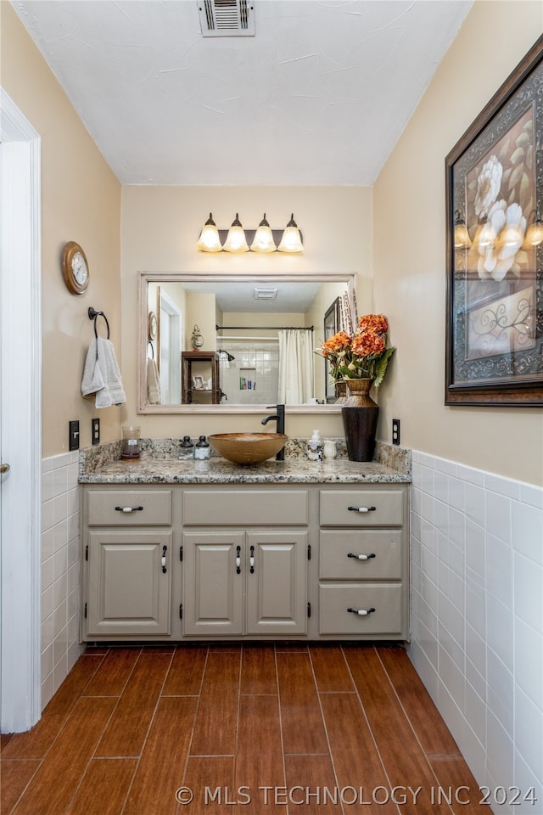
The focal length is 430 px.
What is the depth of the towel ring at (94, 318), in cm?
212.5
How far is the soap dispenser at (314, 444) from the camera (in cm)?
248.2
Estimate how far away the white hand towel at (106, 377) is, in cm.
205.9
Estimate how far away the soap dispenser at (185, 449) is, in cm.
253.3
